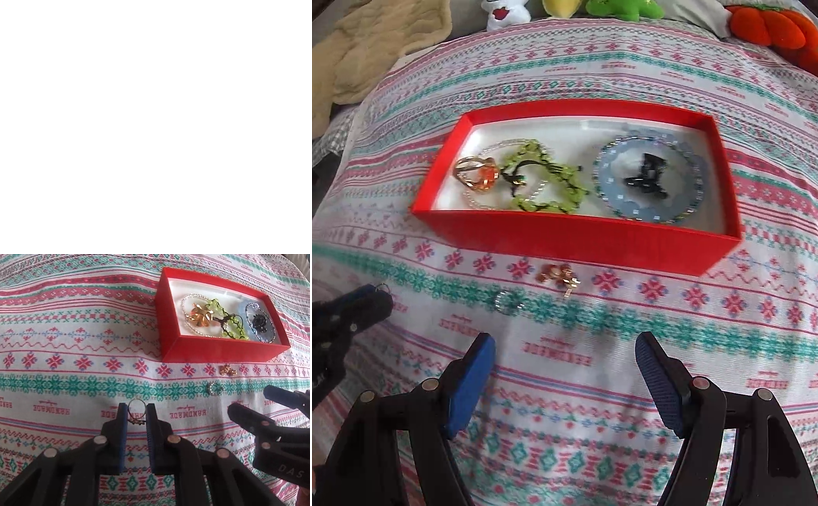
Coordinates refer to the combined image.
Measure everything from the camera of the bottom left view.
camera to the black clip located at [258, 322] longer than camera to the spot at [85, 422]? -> yes
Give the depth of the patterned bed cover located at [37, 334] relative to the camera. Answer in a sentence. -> The z-distance from the camera to the patterned bed cover located at [37, 334] is 13.2 cm.
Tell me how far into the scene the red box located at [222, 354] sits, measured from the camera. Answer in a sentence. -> The camera is separated from the red box located at [222, 354] by 16.8 cm.
